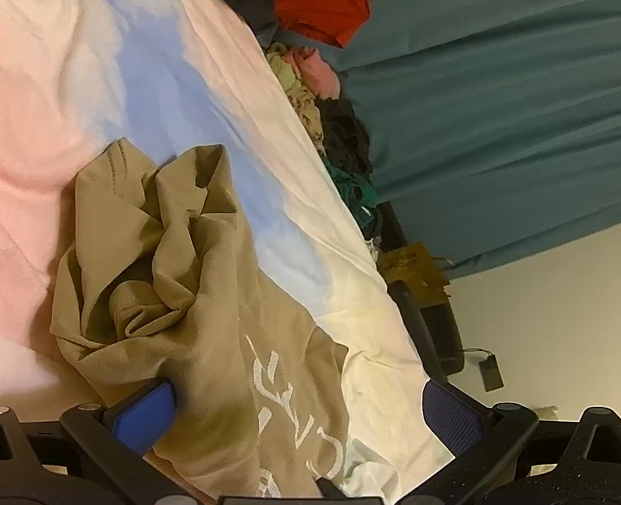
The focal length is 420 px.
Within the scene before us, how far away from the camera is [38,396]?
13.0cm

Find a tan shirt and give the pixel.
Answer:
[185, 285]

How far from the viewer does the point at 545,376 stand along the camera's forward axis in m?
1.620

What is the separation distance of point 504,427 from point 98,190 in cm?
19.2

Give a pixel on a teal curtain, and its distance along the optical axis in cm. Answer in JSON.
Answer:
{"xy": [523, 87], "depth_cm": 157.3}

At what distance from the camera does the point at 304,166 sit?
2.016 ft

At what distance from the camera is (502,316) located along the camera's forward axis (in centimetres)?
196.1

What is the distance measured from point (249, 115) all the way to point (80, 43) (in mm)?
268

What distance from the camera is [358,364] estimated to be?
592 millimetres

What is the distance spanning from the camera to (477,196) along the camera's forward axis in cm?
194.0

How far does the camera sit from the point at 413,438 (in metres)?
0.723

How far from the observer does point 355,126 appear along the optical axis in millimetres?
1501

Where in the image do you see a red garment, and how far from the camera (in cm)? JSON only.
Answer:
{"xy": [326, 11], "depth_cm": 113.0}

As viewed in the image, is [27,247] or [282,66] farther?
[282,66]

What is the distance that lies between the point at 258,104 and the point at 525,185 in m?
1.801

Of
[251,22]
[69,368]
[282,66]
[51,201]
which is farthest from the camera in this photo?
[282,66]

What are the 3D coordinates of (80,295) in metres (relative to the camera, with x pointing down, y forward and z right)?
(0.017, 0.156, -0.096)

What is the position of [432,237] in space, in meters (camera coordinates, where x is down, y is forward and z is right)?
(-0.083, 2.105, 0.630)

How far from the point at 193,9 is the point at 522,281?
2.112 meters

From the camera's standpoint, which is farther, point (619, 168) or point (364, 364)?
point (619, 168)
